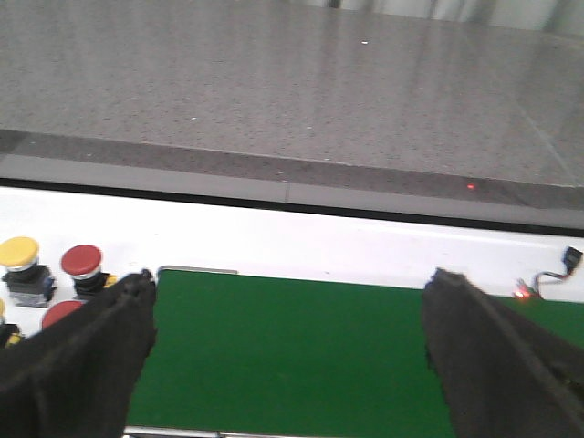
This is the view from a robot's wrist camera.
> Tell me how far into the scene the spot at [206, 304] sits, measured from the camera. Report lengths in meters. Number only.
0.420
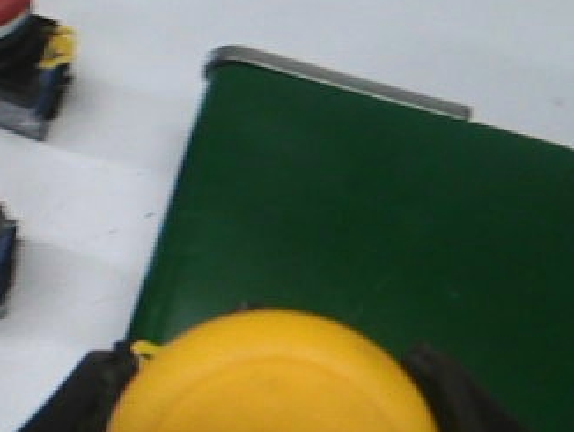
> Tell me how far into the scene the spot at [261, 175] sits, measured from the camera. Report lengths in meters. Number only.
0.243
